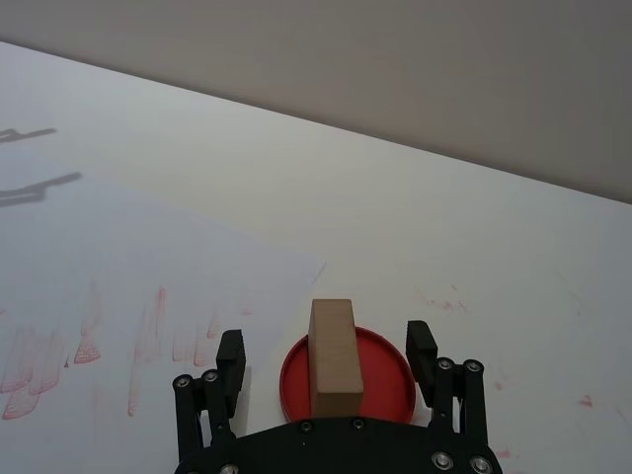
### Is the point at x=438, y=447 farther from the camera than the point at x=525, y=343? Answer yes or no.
no

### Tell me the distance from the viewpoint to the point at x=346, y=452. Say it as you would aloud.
ten centimetres

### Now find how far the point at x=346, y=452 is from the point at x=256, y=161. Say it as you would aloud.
twenty-eight centimetres

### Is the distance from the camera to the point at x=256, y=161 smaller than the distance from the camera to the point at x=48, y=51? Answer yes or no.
yes

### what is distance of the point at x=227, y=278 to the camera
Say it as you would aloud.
twenty-four centimetres

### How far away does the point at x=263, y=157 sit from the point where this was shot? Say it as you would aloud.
thirty-five centimetres

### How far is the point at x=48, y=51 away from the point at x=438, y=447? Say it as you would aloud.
sixty-three centimetres

